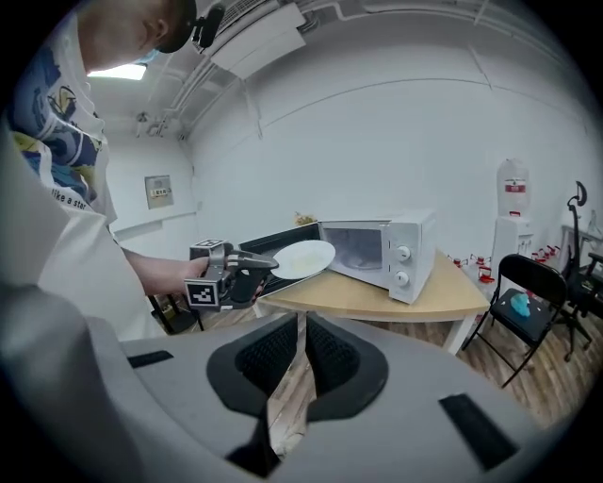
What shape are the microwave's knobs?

Round

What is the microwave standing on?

It is standing on a light wooden table.

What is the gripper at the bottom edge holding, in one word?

Nothing

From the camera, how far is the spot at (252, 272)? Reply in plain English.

The estimated depth of the spot at (252, 272) from the camera is 29.0 centimetres.

